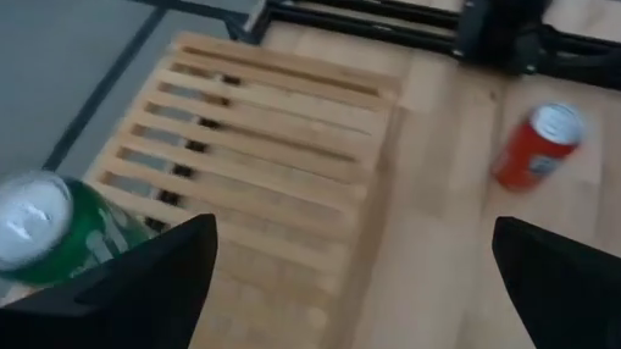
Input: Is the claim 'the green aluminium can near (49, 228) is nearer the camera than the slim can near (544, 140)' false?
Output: no
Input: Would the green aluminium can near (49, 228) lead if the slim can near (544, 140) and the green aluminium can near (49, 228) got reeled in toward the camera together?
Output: yes
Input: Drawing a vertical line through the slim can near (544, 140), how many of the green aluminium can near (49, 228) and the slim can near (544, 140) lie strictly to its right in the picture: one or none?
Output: none
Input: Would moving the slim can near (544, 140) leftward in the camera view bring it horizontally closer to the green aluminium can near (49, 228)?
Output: yes
